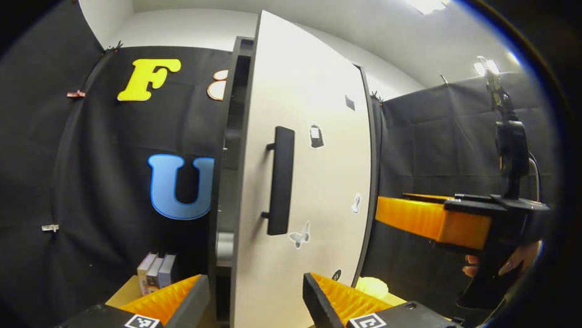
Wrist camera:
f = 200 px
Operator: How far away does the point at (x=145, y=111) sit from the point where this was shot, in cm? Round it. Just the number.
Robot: 69
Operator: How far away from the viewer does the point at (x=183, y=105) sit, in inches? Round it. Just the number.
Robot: 31
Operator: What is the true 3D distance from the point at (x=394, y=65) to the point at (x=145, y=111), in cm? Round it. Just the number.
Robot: 257
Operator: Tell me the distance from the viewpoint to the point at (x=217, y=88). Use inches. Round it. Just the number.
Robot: 34
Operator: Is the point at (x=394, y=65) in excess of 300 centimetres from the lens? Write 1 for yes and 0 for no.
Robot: 0
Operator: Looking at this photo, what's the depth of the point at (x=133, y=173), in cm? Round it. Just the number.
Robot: 64
